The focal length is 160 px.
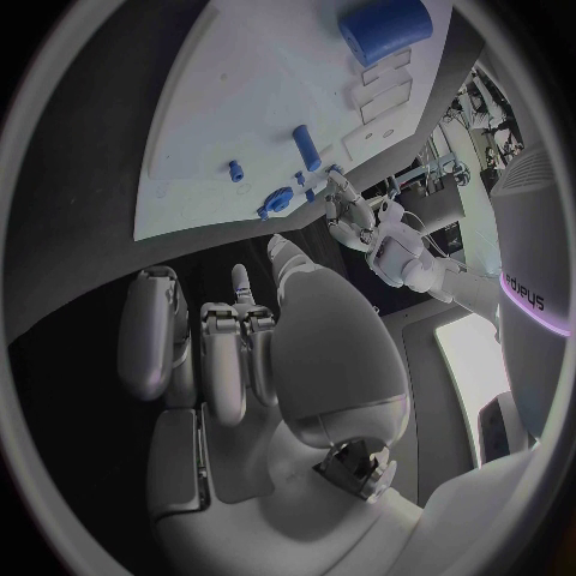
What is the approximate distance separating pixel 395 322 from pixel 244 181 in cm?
289.6

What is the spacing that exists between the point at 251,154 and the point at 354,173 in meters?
0.368

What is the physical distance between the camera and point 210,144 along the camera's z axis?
0.099 m

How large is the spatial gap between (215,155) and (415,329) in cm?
284.0

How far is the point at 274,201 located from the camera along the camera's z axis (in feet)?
0.943

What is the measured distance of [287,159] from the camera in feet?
0.582

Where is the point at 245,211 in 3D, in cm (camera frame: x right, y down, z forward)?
(-7.5, -11.7, 29.1)

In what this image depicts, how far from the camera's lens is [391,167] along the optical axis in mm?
440

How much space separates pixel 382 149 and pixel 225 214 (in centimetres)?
34.3

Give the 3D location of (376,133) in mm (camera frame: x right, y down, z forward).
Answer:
(149, -201, 190)

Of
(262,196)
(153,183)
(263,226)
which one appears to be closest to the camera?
(153,183)

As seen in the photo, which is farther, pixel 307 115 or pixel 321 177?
pixel 321 177

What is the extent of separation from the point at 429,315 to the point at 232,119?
121.46 inches

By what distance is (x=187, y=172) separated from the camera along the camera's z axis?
0.109 metres

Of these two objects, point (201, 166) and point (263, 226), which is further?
point (263, 226)

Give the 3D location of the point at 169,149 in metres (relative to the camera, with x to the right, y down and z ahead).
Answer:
(-0.080, -0.077, 0.078)

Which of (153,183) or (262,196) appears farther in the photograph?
(262,196)

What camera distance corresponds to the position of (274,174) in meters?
0.220

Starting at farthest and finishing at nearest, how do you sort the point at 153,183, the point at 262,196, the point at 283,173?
the point at 262,196 > the point at 283,173 > the point at 153,183

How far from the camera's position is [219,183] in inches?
6.65

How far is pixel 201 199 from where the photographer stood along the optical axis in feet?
0.582

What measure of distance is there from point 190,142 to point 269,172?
0.119 m

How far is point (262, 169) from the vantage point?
0.571 feet
